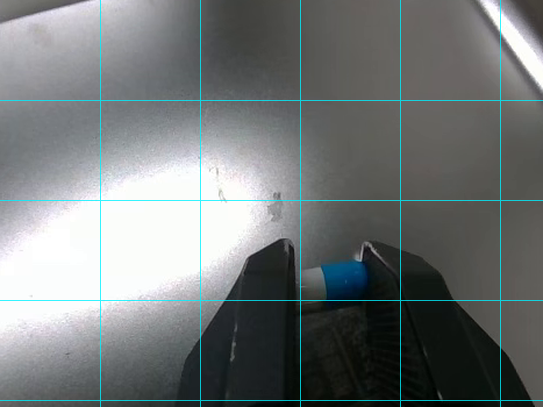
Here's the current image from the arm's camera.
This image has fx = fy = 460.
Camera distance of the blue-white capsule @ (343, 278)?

Looks like 9.5 cm.

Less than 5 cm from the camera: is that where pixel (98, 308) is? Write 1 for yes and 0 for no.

0

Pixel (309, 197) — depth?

The camera is 11.2 cm from pixel (309, 197).

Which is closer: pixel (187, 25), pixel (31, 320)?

Pixel (31, 320), I think.

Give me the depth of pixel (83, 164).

Roughly 11.2 cm.

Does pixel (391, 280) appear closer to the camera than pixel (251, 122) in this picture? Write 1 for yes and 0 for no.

1

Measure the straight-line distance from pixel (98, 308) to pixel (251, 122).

Around 5.8 cm, point to point.

